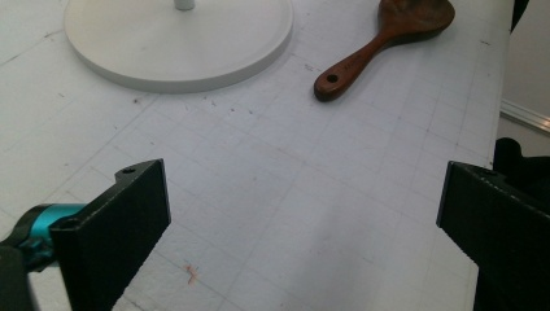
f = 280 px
Operator: Which of these is closer to the viewer: pixel 363,106 or pixel 431,200? Answer in a sentence.
Robot: Comparing pixel 363,106 and pixel 431,200, the smaller distance from the camera belongs to pixel 431,200.
Operator: Say the depth of pixel 26,163. Answer in a sentence.
Robot: Relative to the camera, pixel 26,163 sits at a depth of 18.1 centimetres.
Operator: For this image, determine the depth of pixel 177,38. Answer in a sentence.
Robot: By my estimate, pixel 177,38 is 24.4 centimetres from the camera.
Operator: For pixel 503,263 and pixel 260,184, which is farther from the camera? Answer in a sentence.
Robot: Between pixel 503,263 and pixel 260,184, the one lying at greater depth is pixel 260,184.
